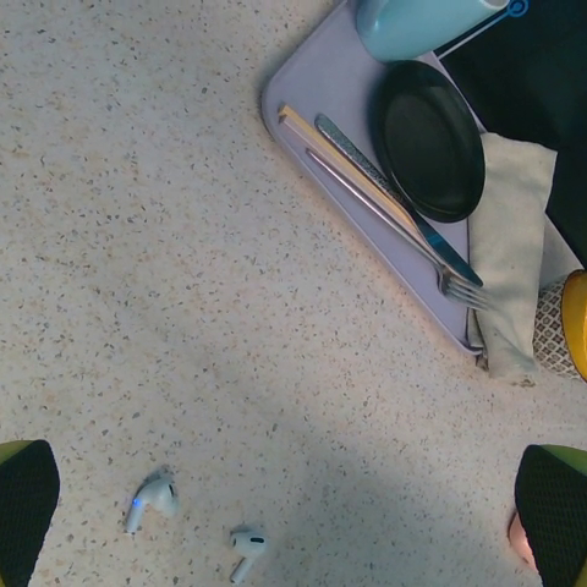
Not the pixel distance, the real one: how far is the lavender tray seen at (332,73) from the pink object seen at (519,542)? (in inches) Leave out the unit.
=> 17.8
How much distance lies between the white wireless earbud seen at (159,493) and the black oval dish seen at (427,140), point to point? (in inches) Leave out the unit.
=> 14.5
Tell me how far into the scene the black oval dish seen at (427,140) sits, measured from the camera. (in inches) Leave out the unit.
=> 17.2
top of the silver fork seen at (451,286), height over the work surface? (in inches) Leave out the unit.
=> 0.7
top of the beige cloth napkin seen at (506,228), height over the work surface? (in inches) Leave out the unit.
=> 1.8
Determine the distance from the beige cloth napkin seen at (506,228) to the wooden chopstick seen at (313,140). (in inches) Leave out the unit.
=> 9.1
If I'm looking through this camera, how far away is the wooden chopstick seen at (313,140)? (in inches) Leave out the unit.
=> 14.3
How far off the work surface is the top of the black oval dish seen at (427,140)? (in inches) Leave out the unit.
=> 1.0
